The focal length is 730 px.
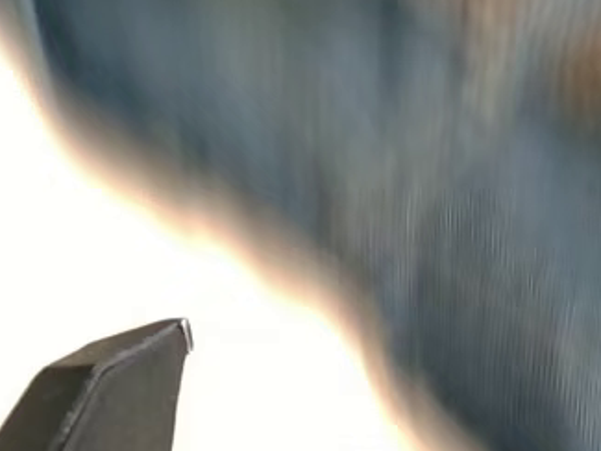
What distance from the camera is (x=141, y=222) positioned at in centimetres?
21.8

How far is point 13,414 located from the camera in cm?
7.5

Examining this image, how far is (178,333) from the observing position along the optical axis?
0.102 metres

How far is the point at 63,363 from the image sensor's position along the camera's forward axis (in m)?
0.082

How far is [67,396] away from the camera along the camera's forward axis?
0.075 meters

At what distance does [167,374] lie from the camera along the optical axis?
9.6 centimetres
